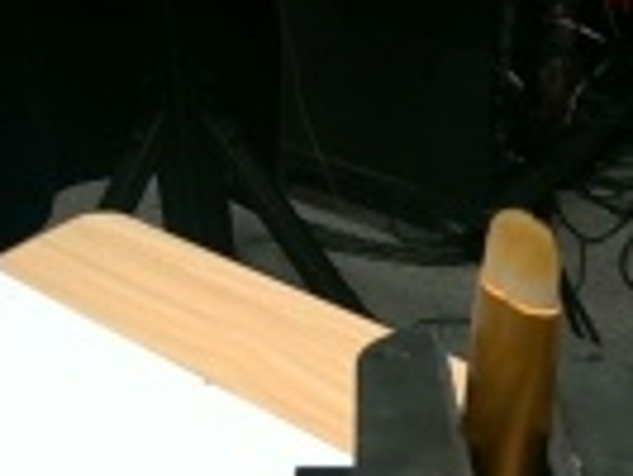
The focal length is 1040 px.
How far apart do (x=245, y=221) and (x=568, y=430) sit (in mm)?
1921

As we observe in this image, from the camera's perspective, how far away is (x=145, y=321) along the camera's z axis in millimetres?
556

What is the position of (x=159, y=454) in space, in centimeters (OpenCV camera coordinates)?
(-6.5, 9.1, 43.3)

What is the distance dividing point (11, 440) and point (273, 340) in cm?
14.4

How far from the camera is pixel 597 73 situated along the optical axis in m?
1.99

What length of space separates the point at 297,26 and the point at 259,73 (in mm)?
108

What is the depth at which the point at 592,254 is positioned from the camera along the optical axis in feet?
5.88

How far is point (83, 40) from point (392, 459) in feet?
5.33

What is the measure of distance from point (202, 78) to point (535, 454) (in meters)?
1.53

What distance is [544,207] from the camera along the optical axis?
1.88 metres

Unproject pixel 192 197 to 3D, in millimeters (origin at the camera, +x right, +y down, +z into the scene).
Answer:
(-190, -60, 1660)

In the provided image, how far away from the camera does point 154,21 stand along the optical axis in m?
1.52

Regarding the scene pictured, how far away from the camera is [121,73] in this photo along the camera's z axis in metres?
1.64

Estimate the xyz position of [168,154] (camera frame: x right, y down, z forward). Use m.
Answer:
(-0.221, -0.123, 1.624)

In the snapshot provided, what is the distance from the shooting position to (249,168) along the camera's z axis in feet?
5.22

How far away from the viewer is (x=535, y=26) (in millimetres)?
1822

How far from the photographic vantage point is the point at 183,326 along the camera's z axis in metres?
0.55
